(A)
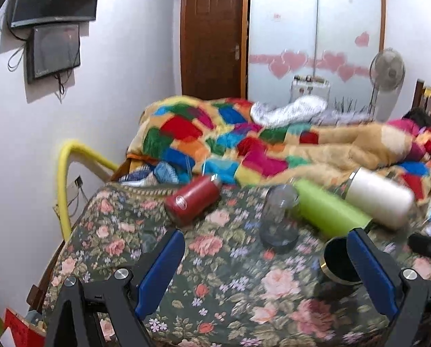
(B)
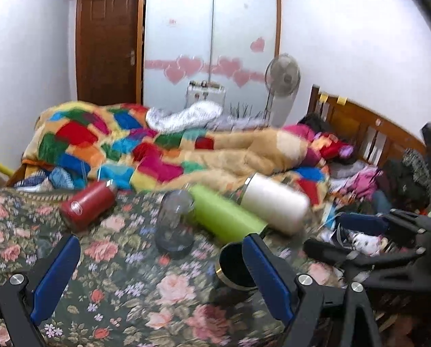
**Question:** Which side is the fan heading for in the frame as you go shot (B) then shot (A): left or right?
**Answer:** right

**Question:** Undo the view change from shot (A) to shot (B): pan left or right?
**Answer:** left

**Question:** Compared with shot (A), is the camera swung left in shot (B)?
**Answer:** no

